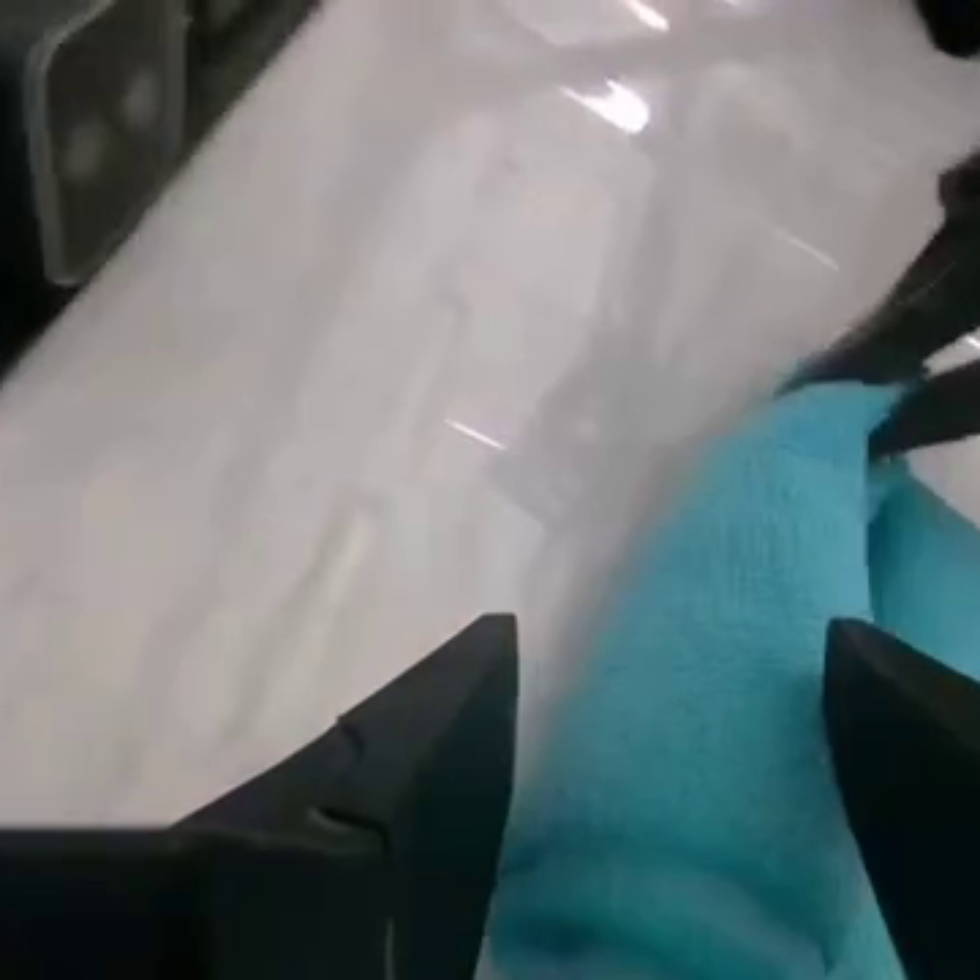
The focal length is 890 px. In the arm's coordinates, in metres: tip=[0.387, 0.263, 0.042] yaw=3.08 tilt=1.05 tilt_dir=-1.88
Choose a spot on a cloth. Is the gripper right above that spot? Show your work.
Cloth: pixel (679, 869)
Going straight down, the gripper lands at: (611, 697)
Gap right in the image ≈ 0.005 m
Gap up in the image ≈ -0.024 m
Image right, in the arm's axes = (cos(yaw), sin(yaw)) = (cos(3.08), sin(3.08)) = (-0.998, 0.062)
Image up, in the arm's axes = (-sin(yaw), cos(yaw)) = (-0.062, -0.998)
Move = gap right × image right + gap up × image up = 0.005 × (-0.998, 0.062) + (-0.024) × (-0.062, -0.998) = (-0.004, 0.024) m
Target = tip + move = (0.387, 0.263) + (-0.004, 0.024) = (0.383, 0.287) m
Distance to move = √((-0.004)² + 0.024²) = 0.024 m
Lined up (within 0.02 m)? 0.024 ≥ 0.02, so no
